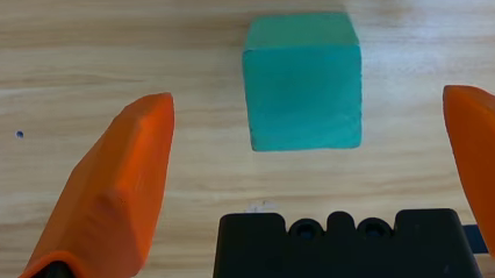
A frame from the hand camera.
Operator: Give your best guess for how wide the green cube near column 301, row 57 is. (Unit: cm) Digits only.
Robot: 3.9
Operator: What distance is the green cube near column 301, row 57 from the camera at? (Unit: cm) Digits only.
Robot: 15.4
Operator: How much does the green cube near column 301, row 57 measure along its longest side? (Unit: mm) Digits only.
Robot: 55
